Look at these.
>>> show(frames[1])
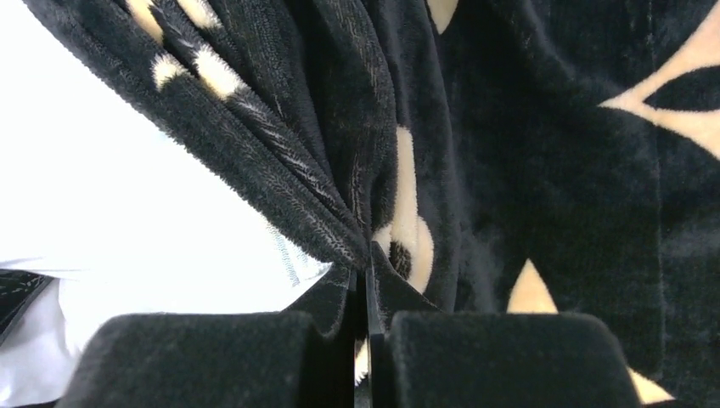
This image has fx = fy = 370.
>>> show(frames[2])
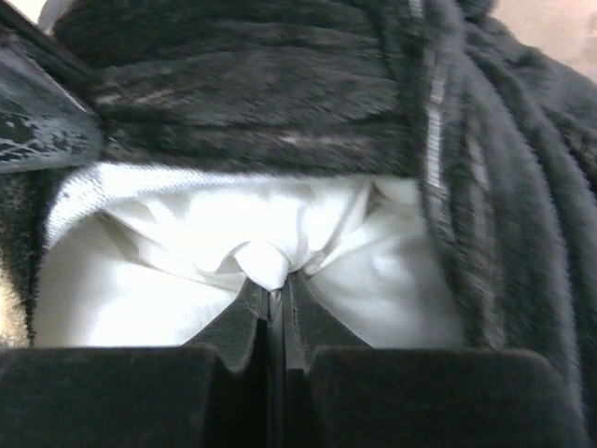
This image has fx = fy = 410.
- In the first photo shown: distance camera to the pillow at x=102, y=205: 17 centimeters
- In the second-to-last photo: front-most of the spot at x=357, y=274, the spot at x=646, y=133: The spot at x=357, y=274
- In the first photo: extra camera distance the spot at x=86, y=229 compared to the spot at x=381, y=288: 8 centimeters
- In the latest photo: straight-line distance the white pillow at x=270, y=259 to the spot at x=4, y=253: 7 centimeters
